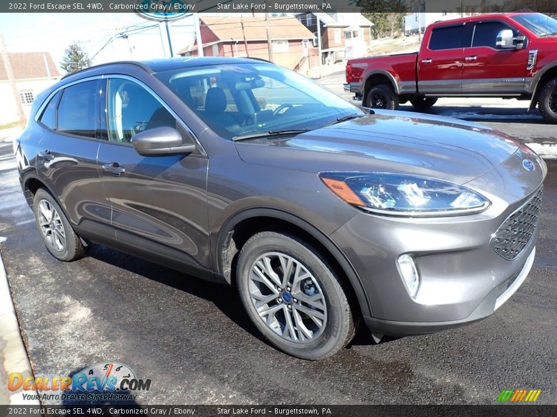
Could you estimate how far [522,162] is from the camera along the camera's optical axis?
8.97 ft

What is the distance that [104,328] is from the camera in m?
3.41

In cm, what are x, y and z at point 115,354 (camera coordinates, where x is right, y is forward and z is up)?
(-106, 307, -95)

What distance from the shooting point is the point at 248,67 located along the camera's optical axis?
3.84 m

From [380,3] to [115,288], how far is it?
74.3 m

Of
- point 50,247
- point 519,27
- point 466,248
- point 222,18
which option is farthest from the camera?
point 222,18

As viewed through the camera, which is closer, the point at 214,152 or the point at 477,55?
the point at 214,152

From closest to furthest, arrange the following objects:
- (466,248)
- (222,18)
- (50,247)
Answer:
1. (466,248)
2. (50,247)
3. (222,18)

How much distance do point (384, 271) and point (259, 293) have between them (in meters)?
0.88

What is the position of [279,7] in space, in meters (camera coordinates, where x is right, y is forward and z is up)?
(0.06, 32.78, 13.97)

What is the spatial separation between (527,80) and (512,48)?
0.67 metres

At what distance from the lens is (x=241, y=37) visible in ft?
159

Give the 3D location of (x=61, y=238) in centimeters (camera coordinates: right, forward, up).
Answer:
(-211, 457, -29)

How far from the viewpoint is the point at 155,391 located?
269 centimetres

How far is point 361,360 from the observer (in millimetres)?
2758

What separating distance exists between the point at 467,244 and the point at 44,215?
404 cm

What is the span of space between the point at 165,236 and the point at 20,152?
2.43m

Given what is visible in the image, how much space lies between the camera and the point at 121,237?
362cm

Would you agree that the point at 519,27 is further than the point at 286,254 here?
Yes

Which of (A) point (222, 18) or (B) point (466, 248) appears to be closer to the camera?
(B) point (466, 248)

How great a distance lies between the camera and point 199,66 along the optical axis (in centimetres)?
362

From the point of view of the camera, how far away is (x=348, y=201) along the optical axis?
7.57 feet

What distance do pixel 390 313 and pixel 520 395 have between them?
0.78 metres
